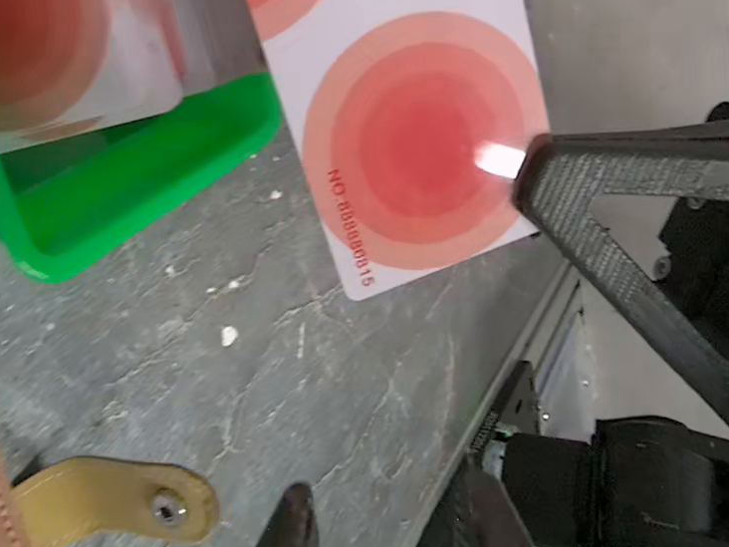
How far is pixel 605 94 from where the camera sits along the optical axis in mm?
644

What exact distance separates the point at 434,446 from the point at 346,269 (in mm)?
282

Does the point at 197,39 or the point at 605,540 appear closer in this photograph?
the point at 197,39

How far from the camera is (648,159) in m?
0.142

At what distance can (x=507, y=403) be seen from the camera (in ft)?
1.629

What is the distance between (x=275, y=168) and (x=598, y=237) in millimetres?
157

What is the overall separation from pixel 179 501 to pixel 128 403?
0.049 meters

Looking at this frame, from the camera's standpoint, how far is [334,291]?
1.028 ft

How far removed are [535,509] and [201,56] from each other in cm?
36.1

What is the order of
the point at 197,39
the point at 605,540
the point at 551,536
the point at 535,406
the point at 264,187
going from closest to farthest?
the point at 197,39 < the point at 264,187 < the point at 605,540 < the point at 551,536 < the point at 535,406

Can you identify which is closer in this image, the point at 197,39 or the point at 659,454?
the point at 197,39

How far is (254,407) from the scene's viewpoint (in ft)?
0.882

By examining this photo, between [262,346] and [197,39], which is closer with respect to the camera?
[197,39]

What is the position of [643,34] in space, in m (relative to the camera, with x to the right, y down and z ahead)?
(0.271, -0.216, 0.607)

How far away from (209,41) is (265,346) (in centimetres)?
13.5

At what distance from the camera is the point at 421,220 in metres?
0.147

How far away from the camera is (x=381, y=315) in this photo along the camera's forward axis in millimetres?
353

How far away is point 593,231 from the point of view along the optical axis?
147 millimetres

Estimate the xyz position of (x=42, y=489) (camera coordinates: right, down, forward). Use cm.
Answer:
(-8.3, 5.0, 19.0)

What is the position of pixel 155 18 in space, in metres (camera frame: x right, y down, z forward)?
(-0.048, -0.055, 0.148)

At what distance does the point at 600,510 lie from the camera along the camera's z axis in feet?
1.353

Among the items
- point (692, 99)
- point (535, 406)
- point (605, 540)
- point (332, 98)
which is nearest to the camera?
point (332, 98)
